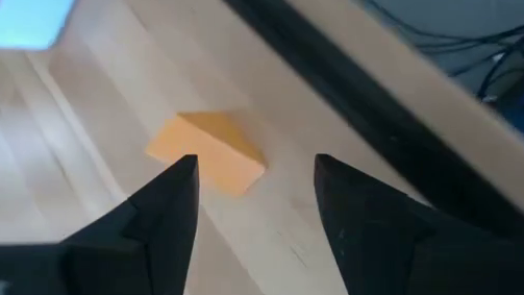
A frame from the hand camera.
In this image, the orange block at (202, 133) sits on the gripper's left.
